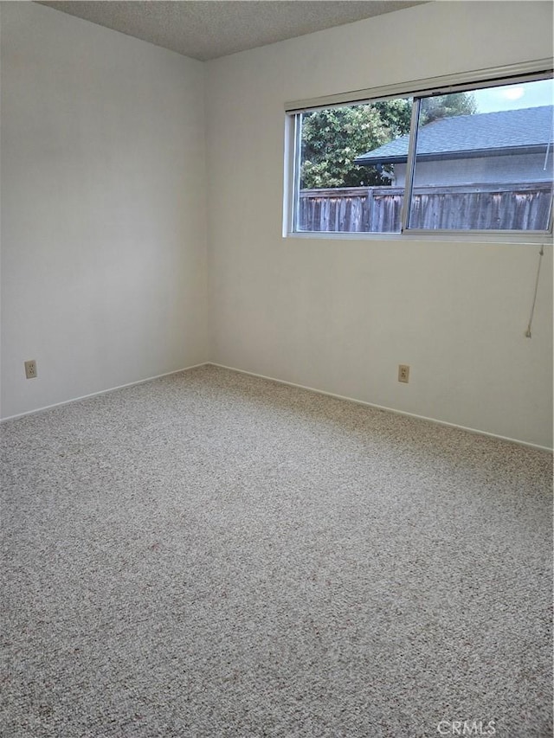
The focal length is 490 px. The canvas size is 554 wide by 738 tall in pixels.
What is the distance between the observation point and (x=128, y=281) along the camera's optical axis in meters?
3.54

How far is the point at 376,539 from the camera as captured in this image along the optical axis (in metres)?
1.96

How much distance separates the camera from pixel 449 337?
293 centimetres

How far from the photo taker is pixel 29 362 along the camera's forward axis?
3092mm

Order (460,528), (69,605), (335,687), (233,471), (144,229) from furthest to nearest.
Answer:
(144,229) > (233,471) > (460,528) > (69,605) > (335,687)

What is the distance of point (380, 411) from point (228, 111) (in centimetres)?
247

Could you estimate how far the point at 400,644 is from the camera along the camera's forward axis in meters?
1.46

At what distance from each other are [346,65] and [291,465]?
2.44 m

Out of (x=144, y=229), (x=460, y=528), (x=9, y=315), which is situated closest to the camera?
(x=460, y=528)

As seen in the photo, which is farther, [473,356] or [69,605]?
[473,356]

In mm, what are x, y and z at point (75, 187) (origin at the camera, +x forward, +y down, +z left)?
(3109, -1153, 1276)

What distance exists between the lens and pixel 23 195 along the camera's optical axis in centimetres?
287

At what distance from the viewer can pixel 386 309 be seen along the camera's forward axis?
3.15 metres

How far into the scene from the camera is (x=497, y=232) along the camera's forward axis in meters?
2.70

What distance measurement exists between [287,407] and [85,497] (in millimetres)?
1488

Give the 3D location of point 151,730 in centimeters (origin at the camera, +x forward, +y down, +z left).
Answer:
(121, 89, 31)

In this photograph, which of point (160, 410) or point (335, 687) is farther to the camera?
point (160, 410)

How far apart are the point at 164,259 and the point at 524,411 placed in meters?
2.68

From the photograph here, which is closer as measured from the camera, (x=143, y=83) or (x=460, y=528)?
(x=460, y=528)

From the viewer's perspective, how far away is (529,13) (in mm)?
2367

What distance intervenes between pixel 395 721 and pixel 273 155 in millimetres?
3291

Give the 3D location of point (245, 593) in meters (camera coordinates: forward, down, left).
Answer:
(1.66, 0.76, 0.11)

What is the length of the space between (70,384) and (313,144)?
2336 mm
